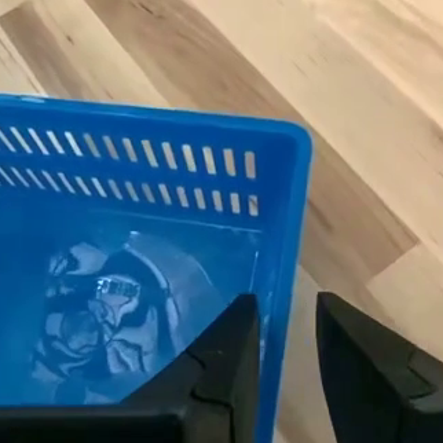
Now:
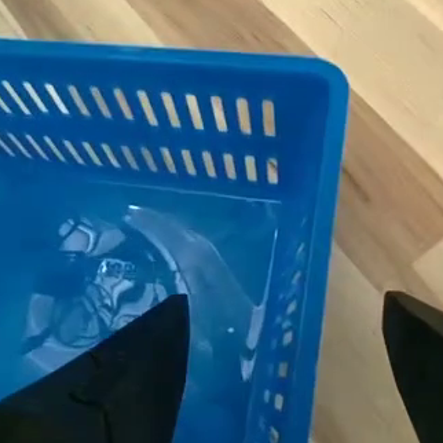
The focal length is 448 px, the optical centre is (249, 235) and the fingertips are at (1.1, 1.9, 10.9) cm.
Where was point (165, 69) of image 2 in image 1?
[166, 125]
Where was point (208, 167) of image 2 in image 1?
[199, 200]
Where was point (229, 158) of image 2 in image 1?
[217, 194]
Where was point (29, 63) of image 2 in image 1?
[52, 116]
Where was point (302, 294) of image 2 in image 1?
[272, 310]
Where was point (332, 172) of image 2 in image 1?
[298, 211]
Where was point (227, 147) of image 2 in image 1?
[216, 186]
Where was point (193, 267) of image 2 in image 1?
[183, 286]
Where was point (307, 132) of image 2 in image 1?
[280, 178]
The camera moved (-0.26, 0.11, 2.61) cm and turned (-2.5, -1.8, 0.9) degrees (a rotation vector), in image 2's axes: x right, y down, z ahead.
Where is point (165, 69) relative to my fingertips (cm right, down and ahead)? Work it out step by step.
In image 1: (166, 125)
Lens distortion: small
With the camera's turn undone = (166, 125) rotated by (2.5, 1.8, -0.9) degrees = (178, 106)
Disparity in y = 106 - 69 = 37 px
Pixels from centre = 106 - 235 = -129 px
Depth = (focal length * move down - pixels from centre * move ahead) / disparity = (448 * 0.11 - (-129) * 2.61) / 37 = (49.28 - (-336.69)) / 37 = 385.97 / 37 = 10.4 cm
Right of the camera = (x - centre x) * depth / focal length = (165 - 249) * 10.4 / 448 = -1.9 cm
Down from the camera = (y - centre y) * depth / focal length = (69 - 235) * 10.4 / 448 = -3.9 cm
Offset = (right, down, depth) - fingertips = (-1.9, -3.9, 10.4) - (1.1, 1.9, 10.9) = (-3.0, -5.8, -0.5) cm
If I closed now, would that point be between the fingertips? no
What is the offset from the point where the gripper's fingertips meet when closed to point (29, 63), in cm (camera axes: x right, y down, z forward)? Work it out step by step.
In image 1: (52, 116)
Lens distortion: small
With the camera's turn undone = (52, 116) rotated by (2.5, 1.8, -0.9) degrees = (64, 100)
Disparity in y = 100 - 63 = 37 px
Pixels from centre = 100 - 235 = -135 px
Depth = (focal length * move down - pixels from centre * move ahead) / disparity = (448 * 0.11 - (-135) * 2.61) / 37 = (49.28 - (-352.35)) / 37 = 401.63 / 37 = 10.9 cm
Right of the camera = (x - centre x) * depth / focal length = (29 - 249) * 10.9 / 448 = -5.4 cm
Down from the camera = (y - centre y) * depth / focal length = (63 - 235) * 10.9 / 448 = -4.2 cm
Offset = (right, down, depth) - fingertips = (-5.4, -4.2, 10.9) - (1.1, 1.9, 10.9) = (-6.5, -6.1, 0.0) cm
If I closed now, would that point be between the fingertips? no
